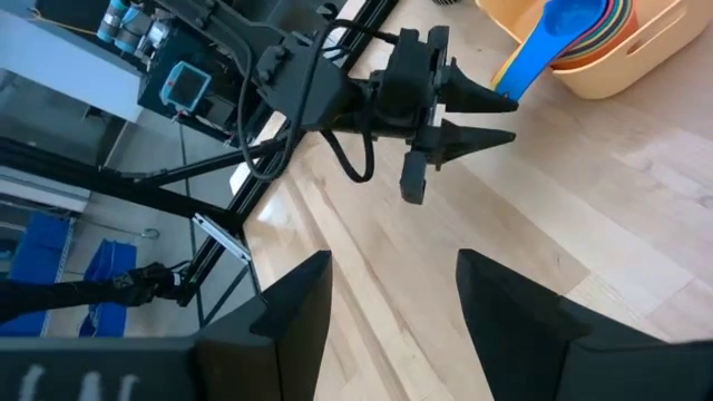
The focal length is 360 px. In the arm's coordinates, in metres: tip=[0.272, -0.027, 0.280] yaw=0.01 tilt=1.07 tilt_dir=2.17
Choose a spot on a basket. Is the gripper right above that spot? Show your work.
Basket: pixel (674, 20)
Spot straight below the gripper: (624, 338)
Offset right in the picture ≈ 0.110 m
Offset up in the picture ≈ 0.229 m
Picture right, in the arm's axes = (cos(yaw), sin(yaw)) = (cos(0.01), sin(0.01)) = (1.000, 0.010)
Picture up, in the arm's axes = (-sin(yaw), cos(yaw)) = (-0.010, 1.000)
Move = offset right × picture right + offset up × picture up = 0.110 × (1.000, 0.010) + 0.229 × (-0.010, 1.000) = (0.108, 0.230) m
Goal = tip + move = (0.272, -0.027) + (0.108, 0.230) = (0.380, 0.203) m
Distance to move = √(0.108² + 0.230²) = 0.254 m
Lined up (within 0.02 m)? 0.254 ≥ 0.02, so no
